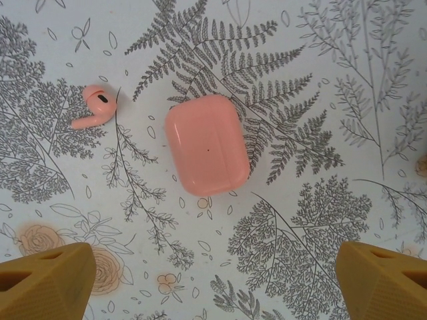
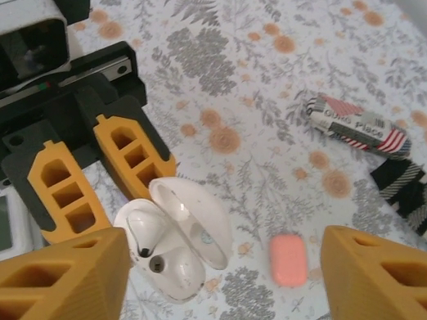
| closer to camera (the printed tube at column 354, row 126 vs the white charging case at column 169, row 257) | white charging case |
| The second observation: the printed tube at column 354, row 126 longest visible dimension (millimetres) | 162 |
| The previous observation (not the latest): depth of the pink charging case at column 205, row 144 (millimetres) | 154 |
